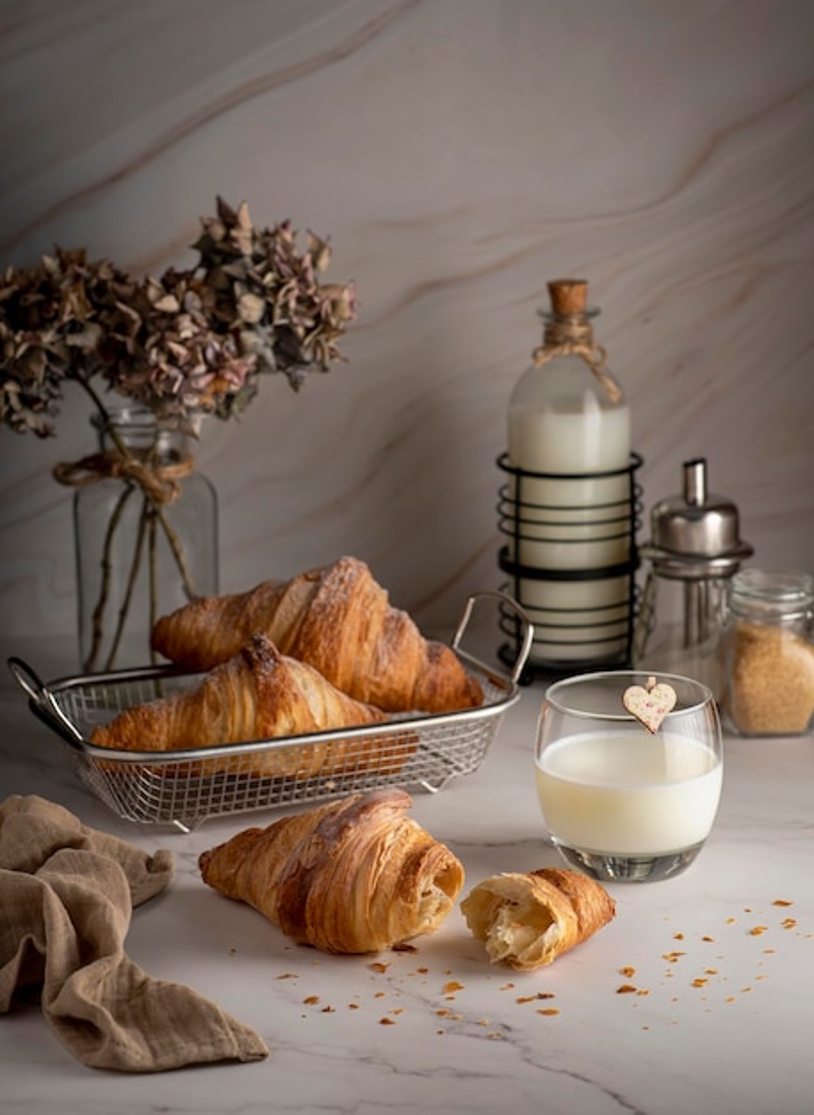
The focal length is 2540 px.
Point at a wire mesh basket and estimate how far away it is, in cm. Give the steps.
Location: (262, 761)
Opposite edges: (70, 754), (494, 736)
Apparent size = √((494 - 70)² + (754 - 736)²) = 424 px
Actual size ≈ 22.0 cm
Distance from the camera = focal length · actual size / apparent size = 2540 · 22.0 / 424 = 131.8 cm
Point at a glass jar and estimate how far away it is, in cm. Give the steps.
Location: (139, 538)
Opposite edges: (122, 667), (150, 410)
Apparent size = √((150 - 122)² + (667 - 410)²) = 259 px
Actual size ≈ 15.0 cm
Distance from the camera = focal length · actual size / apparent size = 2540 · 15.0 / 259 = 147.1 cm
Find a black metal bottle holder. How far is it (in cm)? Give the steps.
Location: (520, 574)
Opposite edges: (565, 472), (569, 672)
Apparent size = √((569 - 565)² + (672 - 472)²) = 200 px
Actual size ≈ 12.0 cm
Distance from the camera = focal length · actual size / apparent size = 2540 · 12.0 / 200 = 152.4 cm
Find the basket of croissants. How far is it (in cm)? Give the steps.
Location: (280, 704)
Opposite edges: (41, 718), (522, 668)
Apparent size = √((522 - 41)² + (718 - 668)²) = 484 px
Actual size ≈ 25.4 cm
Distance from the camera = focal length · actual size / apparent size = 2540 · 25.4 / 484 = 133.3 cm
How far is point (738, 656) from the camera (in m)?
1.429
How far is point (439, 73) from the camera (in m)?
1.540
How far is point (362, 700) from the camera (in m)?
1.371
